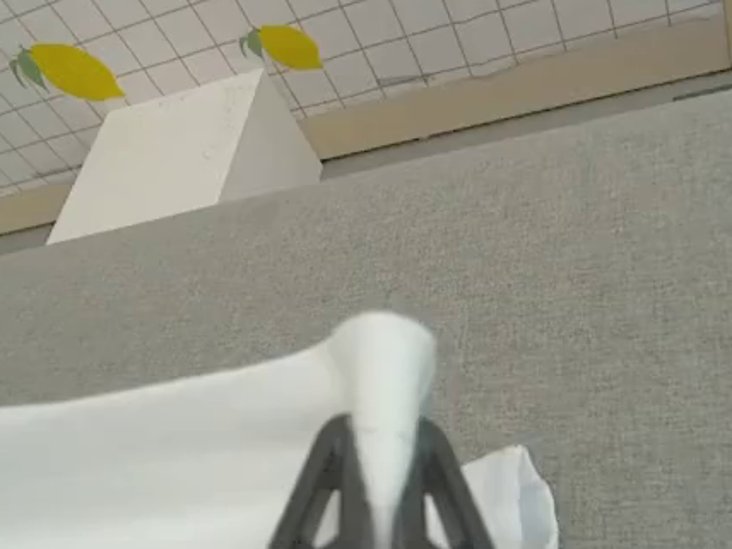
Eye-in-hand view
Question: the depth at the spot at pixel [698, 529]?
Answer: Maybe 21.4 centimetres.

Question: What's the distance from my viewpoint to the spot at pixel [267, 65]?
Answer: Approximately 93.8 centimetres.

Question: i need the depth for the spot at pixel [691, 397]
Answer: Approximately 24.0 centimetres.

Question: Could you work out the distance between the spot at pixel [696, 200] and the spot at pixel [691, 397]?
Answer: About 8.3 centimetres apart.

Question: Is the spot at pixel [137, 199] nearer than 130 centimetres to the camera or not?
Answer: yes

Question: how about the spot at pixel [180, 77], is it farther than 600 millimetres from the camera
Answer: yes

